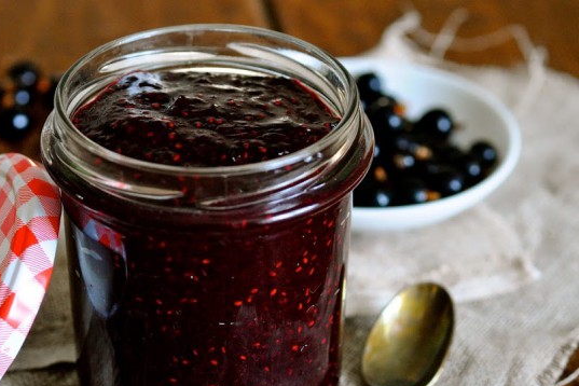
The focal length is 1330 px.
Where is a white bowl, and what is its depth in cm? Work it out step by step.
Position in the image: (465, 115)
Opposite edges: (439, 70), (441, 219)
Size in pixels = √((441 - 439)² + (219 - 70)²) = 149 px
Real size ≈ 5.4 cm
Distance = focal length · real size / size in pixels = 1330 · 5.4 / 149 = 48.2 cm
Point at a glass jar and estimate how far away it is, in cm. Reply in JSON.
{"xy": [207, 261], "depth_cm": 30.9}
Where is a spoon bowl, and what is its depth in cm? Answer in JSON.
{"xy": [409, 341], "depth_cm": 38.5}
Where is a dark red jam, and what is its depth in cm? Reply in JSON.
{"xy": [206, 279], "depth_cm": 31.2}
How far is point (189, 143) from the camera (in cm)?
31.2
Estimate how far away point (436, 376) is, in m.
0.376
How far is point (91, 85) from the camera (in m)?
0.349
